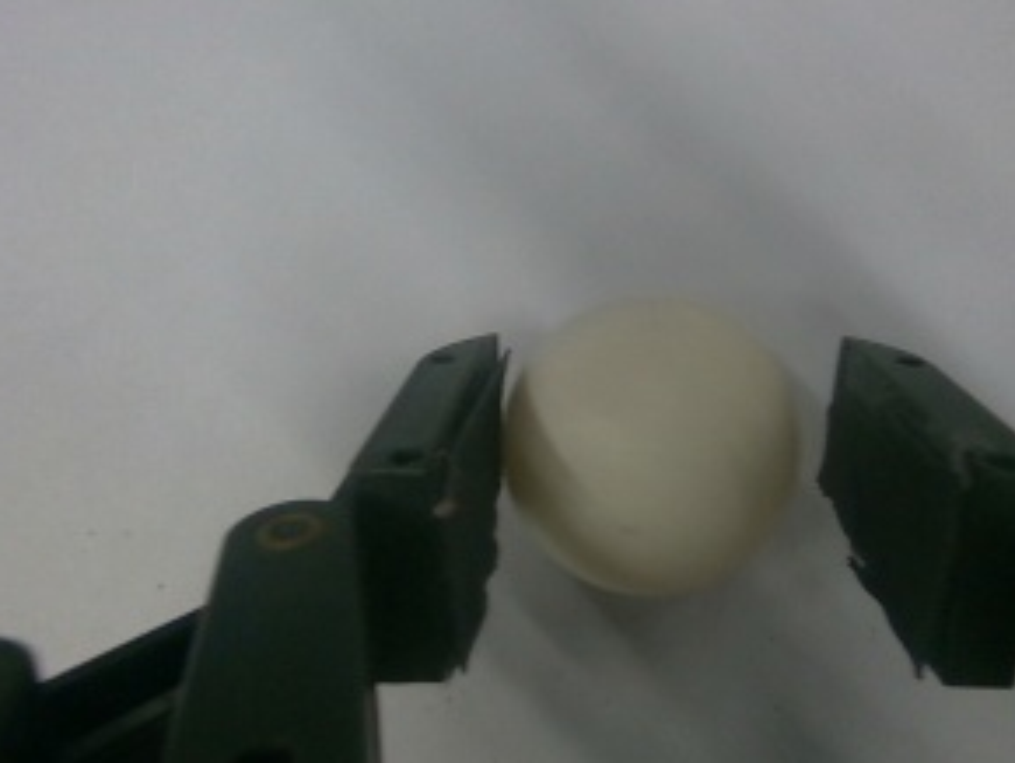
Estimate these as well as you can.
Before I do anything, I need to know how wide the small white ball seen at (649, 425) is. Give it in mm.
31

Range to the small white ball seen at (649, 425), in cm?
7.6

